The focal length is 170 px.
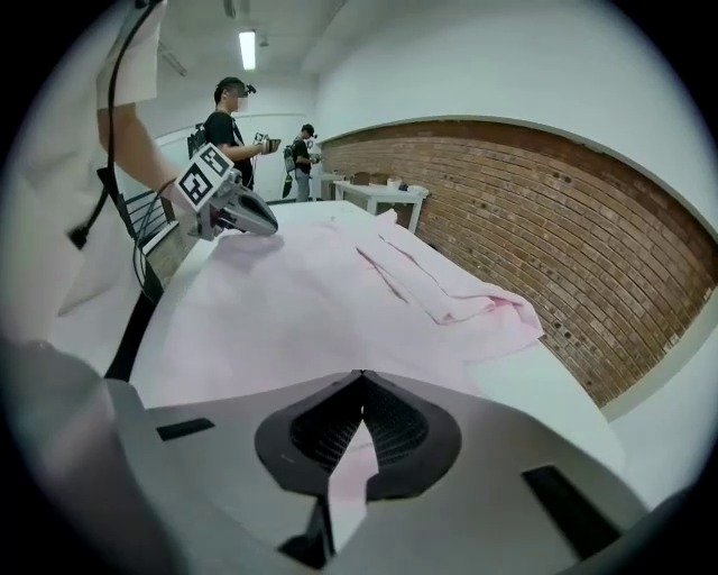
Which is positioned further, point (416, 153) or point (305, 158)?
point (305, 158)

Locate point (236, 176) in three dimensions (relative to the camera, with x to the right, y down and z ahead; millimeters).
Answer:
(-225, -201, 226)

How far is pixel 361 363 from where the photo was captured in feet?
0.523

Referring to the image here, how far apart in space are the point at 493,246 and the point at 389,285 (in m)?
1.173

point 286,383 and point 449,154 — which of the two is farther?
point 449,154

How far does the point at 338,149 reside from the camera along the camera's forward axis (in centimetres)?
256.7

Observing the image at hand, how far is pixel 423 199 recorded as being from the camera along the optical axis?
1.412 m

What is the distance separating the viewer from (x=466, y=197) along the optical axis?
41.80 inches

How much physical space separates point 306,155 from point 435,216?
2.370m

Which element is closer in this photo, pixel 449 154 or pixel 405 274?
pixel 405 274

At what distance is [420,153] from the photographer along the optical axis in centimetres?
127.0

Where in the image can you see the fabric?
(349, 471)

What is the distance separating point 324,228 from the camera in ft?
1.329

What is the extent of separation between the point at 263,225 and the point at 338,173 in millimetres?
3031

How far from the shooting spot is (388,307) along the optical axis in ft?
0.743

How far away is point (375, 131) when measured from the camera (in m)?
1.654

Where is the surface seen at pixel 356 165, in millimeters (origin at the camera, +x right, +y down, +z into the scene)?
(-98, -1877, 2226)

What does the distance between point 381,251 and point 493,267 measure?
3.694 feet

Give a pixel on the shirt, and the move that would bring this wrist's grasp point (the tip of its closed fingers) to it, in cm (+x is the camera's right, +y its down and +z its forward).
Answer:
(325, 303), offset (-4.1, -3.5, 11.0)
